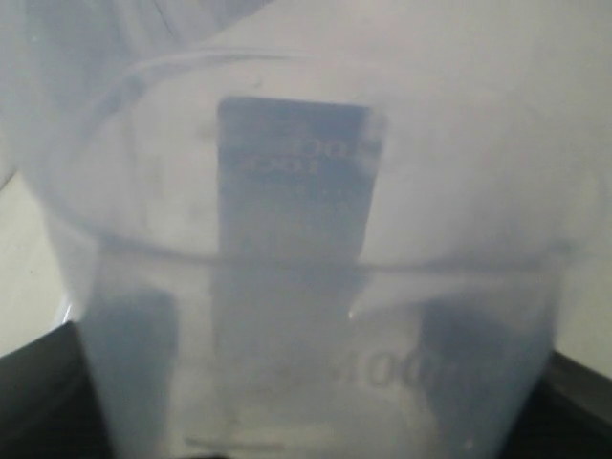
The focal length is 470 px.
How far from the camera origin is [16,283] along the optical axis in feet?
1.229

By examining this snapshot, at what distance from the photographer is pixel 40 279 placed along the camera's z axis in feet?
1.179
